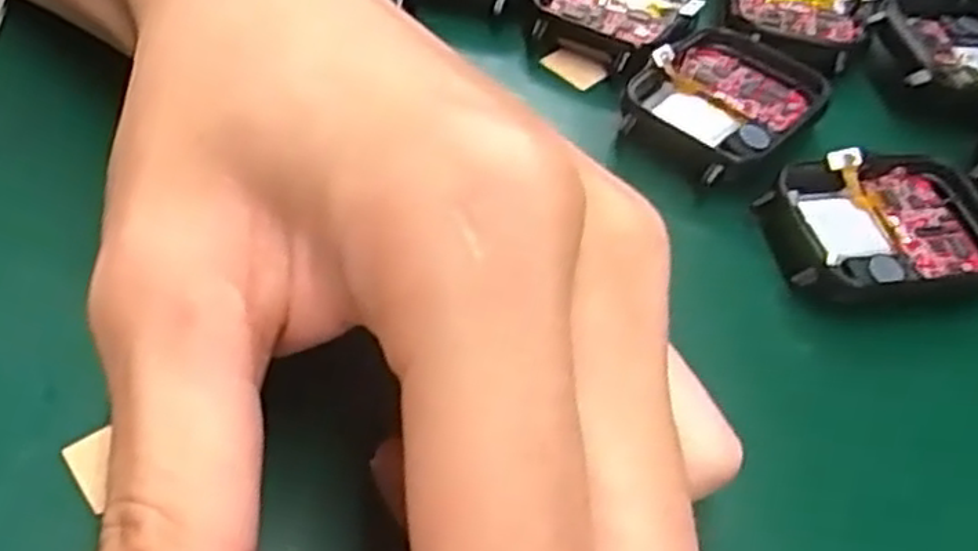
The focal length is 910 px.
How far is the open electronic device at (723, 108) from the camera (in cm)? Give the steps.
Opposite edges: (647, 62), (792, 144)
Actual size ≈ 3.9 cm
Size in the image = √((792 - 647)² + (144 - 62)²) = 167 px
Distance = focal length · actual size / size in the image = 910 · 3.9 / 167 = 21.3 cm
